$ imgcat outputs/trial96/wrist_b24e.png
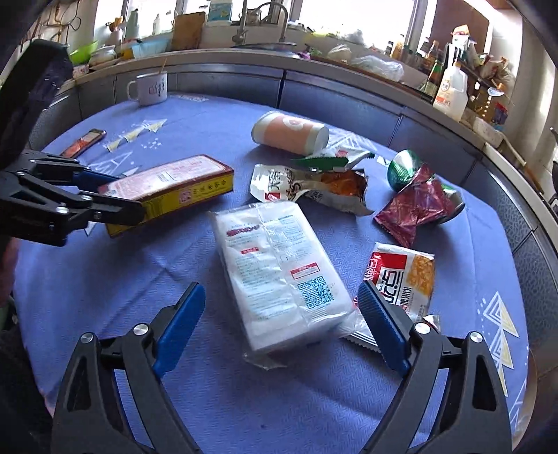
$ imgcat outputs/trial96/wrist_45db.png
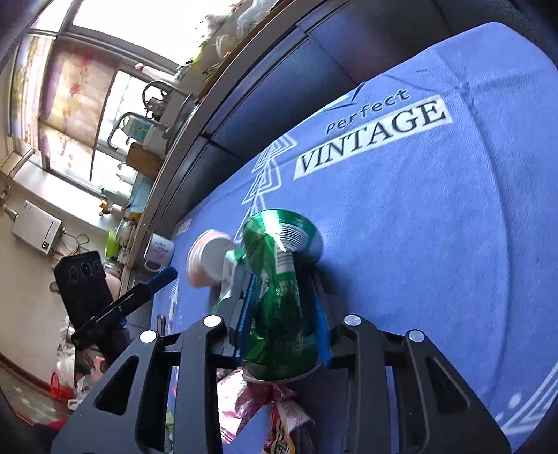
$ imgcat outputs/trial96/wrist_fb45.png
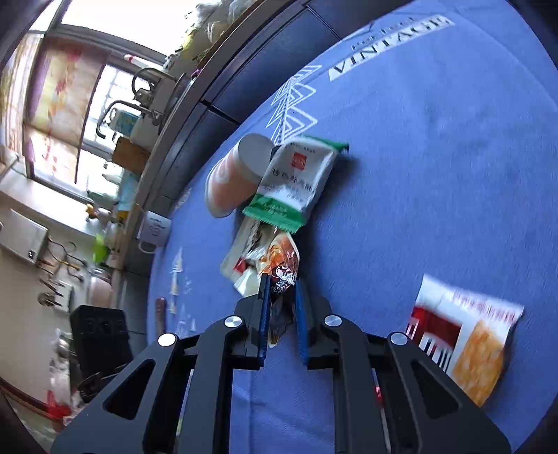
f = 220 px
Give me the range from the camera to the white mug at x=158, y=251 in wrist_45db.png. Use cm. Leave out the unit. 59.0
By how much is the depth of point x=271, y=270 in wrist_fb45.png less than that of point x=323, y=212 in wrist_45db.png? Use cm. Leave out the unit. 4.5
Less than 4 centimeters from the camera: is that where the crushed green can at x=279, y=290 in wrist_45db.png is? No
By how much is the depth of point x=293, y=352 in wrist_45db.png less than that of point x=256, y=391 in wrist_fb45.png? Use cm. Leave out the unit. 5.2
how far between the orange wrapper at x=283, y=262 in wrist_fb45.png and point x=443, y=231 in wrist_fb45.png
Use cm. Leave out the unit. 9.8
